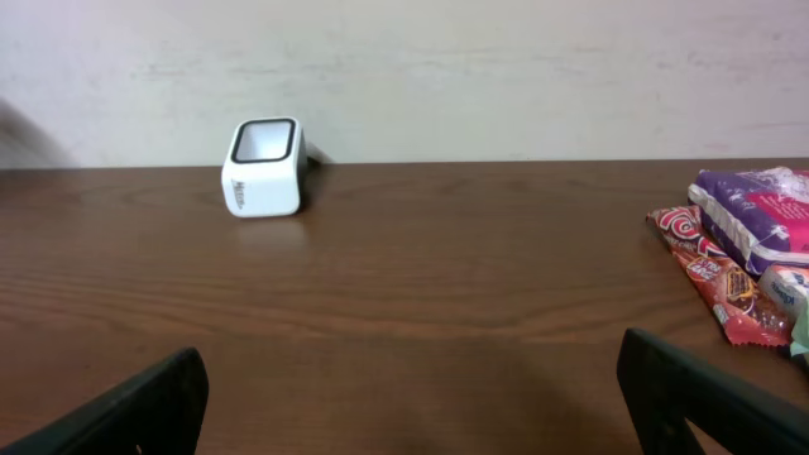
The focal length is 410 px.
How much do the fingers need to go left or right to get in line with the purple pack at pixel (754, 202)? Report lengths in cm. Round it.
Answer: 30 right
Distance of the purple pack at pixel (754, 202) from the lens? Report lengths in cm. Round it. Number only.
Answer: 35
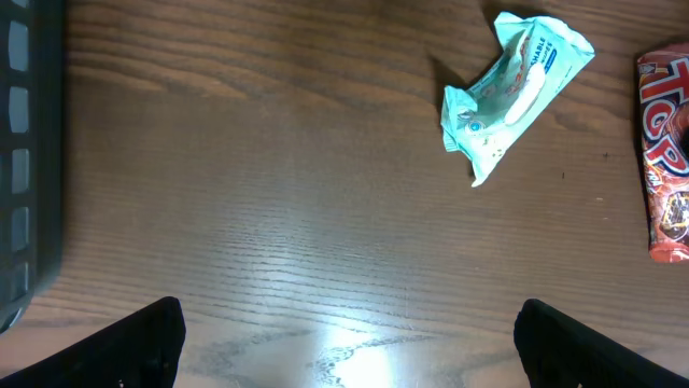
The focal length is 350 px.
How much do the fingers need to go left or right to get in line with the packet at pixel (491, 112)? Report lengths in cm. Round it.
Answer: 10 right
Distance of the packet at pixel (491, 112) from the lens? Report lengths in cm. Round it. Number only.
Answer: 24
